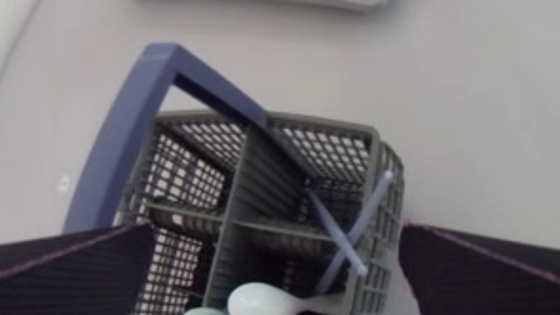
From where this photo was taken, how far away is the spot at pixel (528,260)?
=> It's about 2.5 inches away.
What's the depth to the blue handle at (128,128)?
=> It's about 5.9 inches away.
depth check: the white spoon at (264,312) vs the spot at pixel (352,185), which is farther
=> The spot at pixel (352,185), I'd say.
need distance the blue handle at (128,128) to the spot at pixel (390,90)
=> Looks like 10.0 inches.
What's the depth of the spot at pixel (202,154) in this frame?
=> It's roughly 11.9 inches from the lens.
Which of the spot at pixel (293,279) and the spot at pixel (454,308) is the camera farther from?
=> The spot at pixel (293,279) lies farther out.
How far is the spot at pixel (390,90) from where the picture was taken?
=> I'd estimate 13.8 inches.
